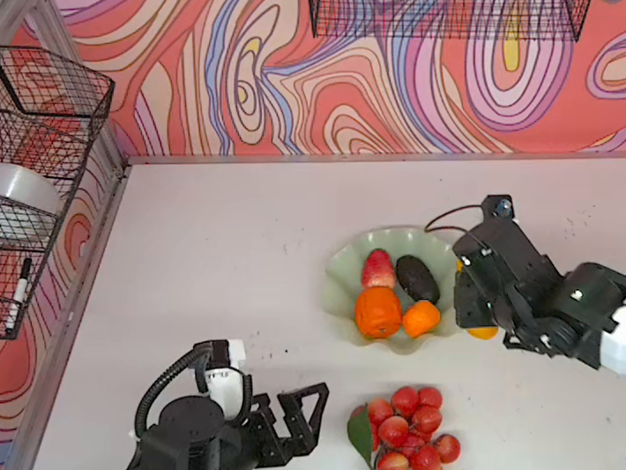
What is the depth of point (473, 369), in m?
0.97
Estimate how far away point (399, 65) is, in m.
1.13
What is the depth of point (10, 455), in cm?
92.2
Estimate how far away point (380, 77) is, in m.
1.15
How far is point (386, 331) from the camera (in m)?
0.96
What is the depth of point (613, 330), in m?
0.53
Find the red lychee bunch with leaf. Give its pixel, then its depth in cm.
(399, 436), 82.5 cm
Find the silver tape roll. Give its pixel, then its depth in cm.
(3, 190), 75.5 cm
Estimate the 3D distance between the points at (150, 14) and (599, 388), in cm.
90.9
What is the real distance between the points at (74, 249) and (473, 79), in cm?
76.1
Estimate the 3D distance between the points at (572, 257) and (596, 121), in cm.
29.2
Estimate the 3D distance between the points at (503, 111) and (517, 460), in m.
0.63
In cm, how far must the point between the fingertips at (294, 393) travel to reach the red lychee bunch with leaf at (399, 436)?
15.3
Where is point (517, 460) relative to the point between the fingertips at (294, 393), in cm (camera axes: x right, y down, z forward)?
28.4, 11.7, 10.0
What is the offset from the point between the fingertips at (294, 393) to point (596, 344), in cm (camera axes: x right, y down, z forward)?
29.0, -10.2, -22.5
